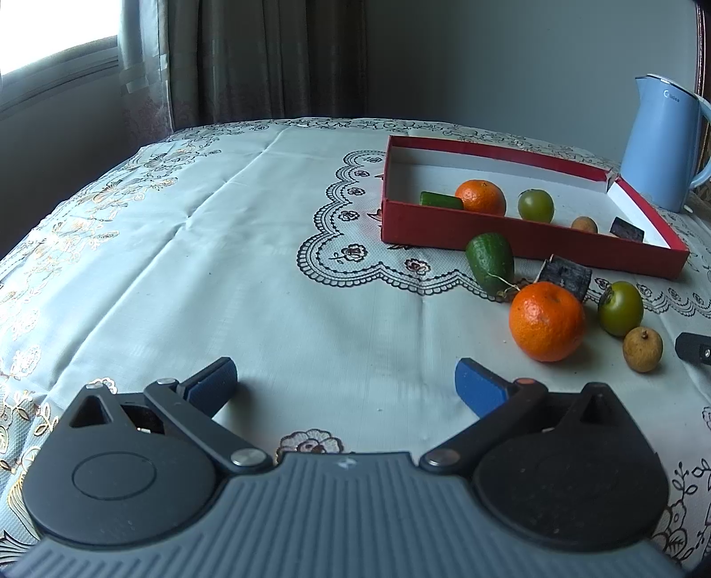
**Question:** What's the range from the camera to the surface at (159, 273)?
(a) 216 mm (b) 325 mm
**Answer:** (a)

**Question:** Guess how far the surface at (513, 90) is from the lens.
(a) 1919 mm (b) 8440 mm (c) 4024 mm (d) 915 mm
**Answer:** (d)

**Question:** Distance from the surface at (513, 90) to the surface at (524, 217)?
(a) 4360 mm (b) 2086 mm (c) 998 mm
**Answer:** (c)

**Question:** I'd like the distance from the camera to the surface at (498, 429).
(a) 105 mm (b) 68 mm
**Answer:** (b)

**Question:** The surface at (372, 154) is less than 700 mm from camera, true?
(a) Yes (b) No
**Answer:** (a)

